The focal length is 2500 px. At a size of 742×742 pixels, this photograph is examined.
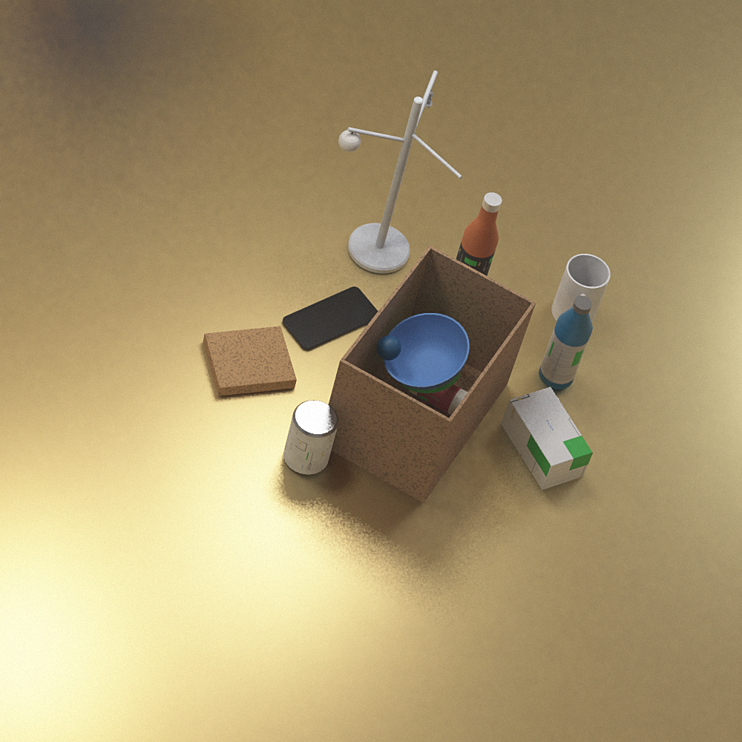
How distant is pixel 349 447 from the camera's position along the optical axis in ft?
13.249

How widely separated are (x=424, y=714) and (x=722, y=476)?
0.724 m

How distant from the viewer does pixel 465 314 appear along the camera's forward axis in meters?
4.144

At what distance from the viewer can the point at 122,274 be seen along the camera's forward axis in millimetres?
4220

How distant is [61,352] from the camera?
4097 mm

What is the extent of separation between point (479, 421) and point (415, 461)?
0.692 feet

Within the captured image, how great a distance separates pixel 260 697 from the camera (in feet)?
12.335

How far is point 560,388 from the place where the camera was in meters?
4.231

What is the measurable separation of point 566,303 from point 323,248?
16.99 inches

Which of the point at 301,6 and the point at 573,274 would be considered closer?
the point at 573,274

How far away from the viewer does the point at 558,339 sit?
4.145 meters

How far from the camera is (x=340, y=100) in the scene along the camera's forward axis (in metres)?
4.563

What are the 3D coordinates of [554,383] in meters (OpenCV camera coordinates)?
(0.310, 0.021, 4.220)

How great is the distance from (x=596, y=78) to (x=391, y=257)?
2.149 ft

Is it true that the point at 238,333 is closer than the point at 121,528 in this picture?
No

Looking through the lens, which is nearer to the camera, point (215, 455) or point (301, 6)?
point (215, 455)

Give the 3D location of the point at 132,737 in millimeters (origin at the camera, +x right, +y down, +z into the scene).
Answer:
(-352, 540, 3681)
